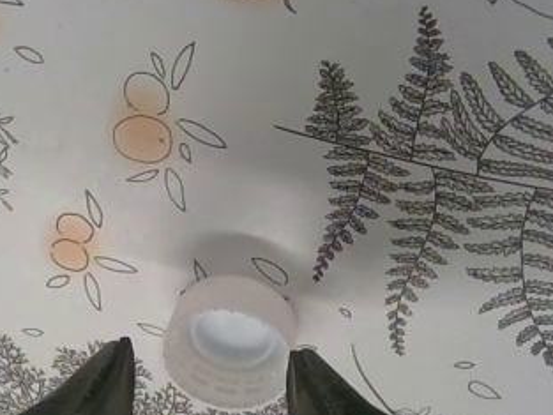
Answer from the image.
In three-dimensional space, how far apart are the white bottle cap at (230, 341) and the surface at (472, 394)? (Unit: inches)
approximately 2.4in
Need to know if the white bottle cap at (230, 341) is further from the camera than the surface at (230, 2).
yep
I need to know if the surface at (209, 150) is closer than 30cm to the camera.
yep
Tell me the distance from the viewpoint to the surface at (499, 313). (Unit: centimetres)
approximately 15.7cm
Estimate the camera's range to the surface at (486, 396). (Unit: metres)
approximately 0.169m
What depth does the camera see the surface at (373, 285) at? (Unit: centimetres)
approximately 15.7cm
